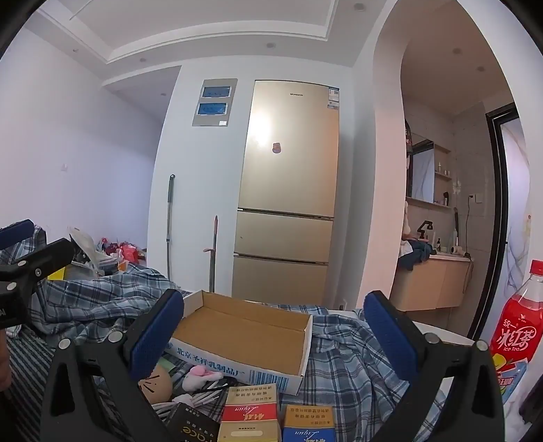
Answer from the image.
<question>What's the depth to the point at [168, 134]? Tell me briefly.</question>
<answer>The point at [168, 134] sits about 1.68 m away.</answer>
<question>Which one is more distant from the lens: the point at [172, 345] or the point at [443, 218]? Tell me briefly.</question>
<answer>I'd go with the point at [443, 218].</answer>
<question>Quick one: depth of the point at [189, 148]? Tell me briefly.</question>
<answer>That's 1.68 m.</answer>
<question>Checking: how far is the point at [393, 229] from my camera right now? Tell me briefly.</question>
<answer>1.19 m or so.</answer>
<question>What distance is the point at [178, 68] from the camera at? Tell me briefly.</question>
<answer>Estimated at 1.75 m.</answer>
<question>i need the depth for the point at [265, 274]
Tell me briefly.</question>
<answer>Around 1.15 m.</answer>
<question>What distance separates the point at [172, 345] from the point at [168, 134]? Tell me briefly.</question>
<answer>1.92 m</answer>
